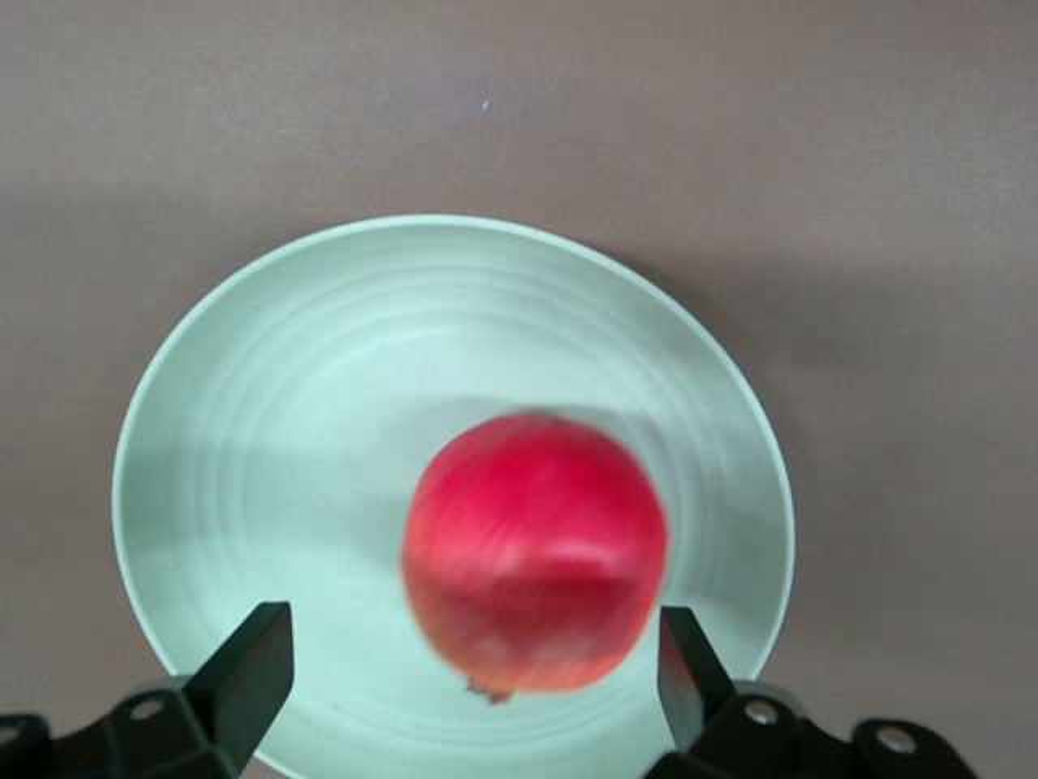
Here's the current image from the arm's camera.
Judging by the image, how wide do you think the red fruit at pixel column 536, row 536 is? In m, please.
0.078 m

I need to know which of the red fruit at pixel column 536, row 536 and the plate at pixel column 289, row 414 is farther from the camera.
the plate

